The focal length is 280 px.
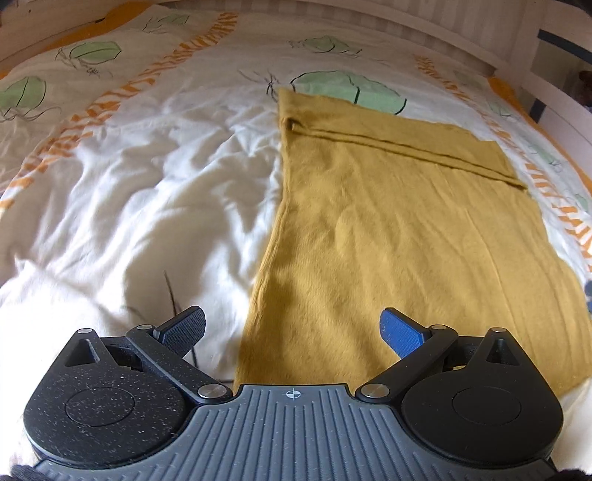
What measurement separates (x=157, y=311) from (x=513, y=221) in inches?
14.18

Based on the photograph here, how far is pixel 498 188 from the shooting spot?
28.8 cm

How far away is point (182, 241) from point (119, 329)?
66 mm

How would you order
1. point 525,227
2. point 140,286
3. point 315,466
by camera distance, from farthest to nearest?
point 525,227 → point 140,286 → point 315,466

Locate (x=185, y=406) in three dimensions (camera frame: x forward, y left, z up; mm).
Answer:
(54, 25, -38)

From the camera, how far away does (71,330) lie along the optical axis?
11.6cm

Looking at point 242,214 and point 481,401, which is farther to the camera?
point 242,214

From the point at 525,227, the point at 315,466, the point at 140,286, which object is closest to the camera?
the point at 315,466

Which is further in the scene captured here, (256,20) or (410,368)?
(256,20)

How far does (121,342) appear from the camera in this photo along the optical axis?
0.265 feet

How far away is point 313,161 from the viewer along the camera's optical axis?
10.18 inches

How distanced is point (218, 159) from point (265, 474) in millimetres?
222

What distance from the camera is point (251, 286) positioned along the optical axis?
160 millimetres

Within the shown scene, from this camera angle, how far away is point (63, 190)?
0.600 ft

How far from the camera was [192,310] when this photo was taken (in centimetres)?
11.5

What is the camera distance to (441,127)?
15.22 inches

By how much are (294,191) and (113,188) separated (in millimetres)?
155

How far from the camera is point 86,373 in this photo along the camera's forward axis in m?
0.056

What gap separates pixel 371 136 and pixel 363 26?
99.9 cm

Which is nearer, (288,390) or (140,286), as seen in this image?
(288,390)

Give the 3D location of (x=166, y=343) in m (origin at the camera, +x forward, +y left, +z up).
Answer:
(0.091, 0.047, -0.036)

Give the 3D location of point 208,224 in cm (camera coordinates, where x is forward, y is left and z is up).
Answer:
(17.3, 5.4, 1.5)

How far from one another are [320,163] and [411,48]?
1.105 metres
